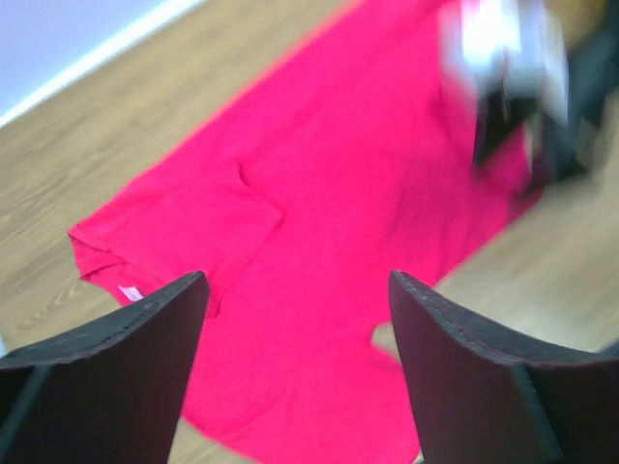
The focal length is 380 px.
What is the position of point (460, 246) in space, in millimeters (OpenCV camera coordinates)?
(171, 11, 435)

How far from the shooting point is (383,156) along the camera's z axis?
47.5cm

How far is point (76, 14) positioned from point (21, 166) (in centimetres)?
23.9

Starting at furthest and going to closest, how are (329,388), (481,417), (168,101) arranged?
(168,101) > (329,388) > (481,417)

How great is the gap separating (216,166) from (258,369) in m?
0.265

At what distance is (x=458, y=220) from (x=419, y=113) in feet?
0.485

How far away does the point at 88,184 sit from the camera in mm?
542

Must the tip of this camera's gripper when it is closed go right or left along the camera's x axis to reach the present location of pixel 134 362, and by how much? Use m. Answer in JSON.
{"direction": "left", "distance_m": 0.035}

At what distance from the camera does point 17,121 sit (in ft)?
1.940

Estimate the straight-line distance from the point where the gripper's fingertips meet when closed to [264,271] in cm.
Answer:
32.2

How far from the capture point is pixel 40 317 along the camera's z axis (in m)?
0.506

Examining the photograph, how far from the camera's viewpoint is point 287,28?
546 millimetres

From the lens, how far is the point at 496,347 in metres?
0.074

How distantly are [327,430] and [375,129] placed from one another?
14.37 inches

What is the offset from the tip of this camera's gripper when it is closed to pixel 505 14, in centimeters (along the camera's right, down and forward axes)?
(11.7, -14.4, 6.6)

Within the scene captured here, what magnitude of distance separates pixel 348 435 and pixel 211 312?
0.211 m

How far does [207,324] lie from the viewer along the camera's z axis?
462mm

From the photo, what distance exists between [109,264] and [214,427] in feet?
0.815

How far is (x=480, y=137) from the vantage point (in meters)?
0.325

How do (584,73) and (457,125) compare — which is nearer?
(584,73)

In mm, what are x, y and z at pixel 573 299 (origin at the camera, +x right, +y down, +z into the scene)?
(282, 67, 405)

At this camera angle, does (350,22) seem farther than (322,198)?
Yes

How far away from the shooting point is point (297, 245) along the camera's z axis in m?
0.467

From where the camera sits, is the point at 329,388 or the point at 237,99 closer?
the point at 329,388

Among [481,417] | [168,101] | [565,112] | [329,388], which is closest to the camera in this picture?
[481,417]

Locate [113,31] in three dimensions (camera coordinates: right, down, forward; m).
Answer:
(-0.309, -0.321, 0.583)

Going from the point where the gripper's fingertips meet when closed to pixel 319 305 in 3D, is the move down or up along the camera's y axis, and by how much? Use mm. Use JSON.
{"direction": "down", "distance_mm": 64}
